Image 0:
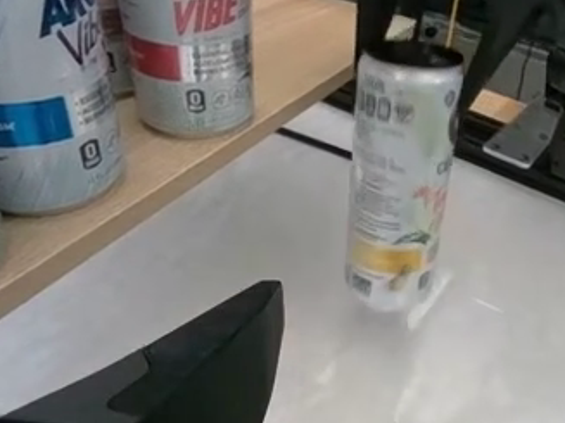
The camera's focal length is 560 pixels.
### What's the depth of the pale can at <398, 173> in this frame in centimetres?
approx. 29.2 cm

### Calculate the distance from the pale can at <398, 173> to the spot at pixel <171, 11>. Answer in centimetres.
approx. 13.4 cm

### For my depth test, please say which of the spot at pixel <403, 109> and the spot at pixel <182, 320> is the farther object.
the spot at pixel <182, 320>

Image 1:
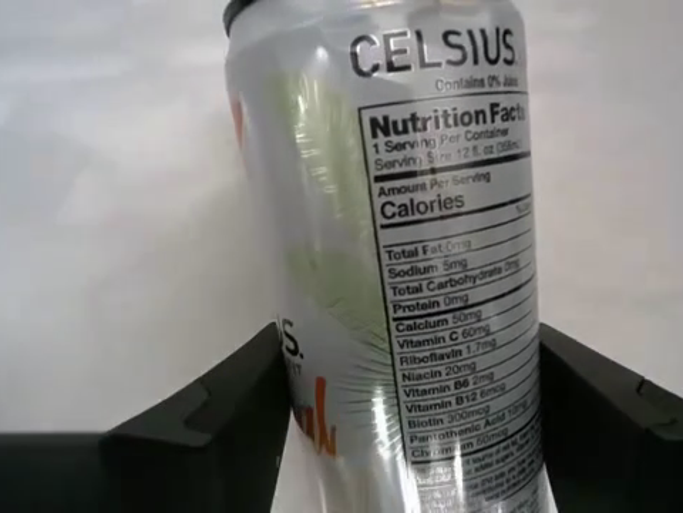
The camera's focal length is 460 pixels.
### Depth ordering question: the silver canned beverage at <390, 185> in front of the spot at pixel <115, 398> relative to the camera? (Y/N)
Y

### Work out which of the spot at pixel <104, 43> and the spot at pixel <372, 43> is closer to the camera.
the spot at pixel <372, 43>

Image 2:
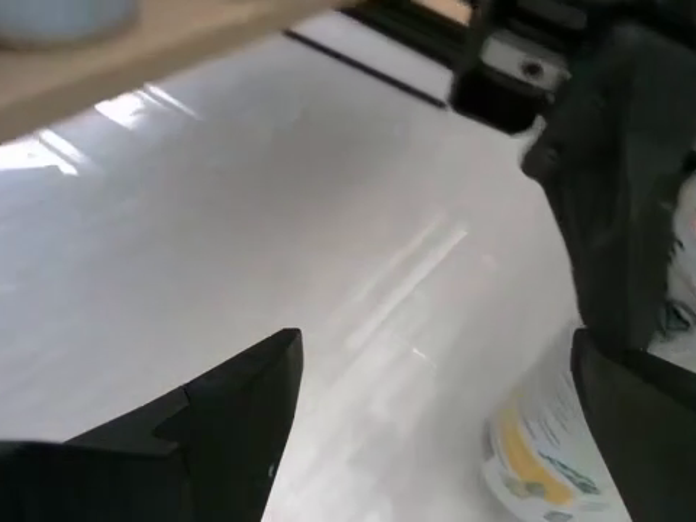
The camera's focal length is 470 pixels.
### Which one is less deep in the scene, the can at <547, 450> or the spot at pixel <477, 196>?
the can at <547, 450>

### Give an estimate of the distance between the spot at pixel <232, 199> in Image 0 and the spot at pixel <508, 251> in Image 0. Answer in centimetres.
approx. 23.9 cm

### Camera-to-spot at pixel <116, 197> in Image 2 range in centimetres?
approx. 31.7 cm

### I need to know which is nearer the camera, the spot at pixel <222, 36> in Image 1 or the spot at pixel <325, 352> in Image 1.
the spot at pixel <325, 352> in Image 1

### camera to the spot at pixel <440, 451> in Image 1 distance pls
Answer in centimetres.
approx. 7.1 cm

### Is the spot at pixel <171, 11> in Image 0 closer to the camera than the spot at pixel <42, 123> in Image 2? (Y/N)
N

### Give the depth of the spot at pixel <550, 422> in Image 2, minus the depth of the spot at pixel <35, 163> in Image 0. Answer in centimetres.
-5.2 cm

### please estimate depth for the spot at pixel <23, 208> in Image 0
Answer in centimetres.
approx. 22.6 cm

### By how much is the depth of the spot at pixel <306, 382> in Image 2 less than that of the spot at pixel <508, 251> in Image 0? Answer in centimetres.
19.5 cm

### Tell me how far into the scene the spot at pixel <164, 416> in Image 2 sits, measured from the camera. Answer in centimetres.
approx. 6.7 cm

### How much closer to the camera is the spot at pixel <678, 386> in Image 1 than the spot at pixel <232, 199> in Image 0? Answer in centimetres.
32.7 cm

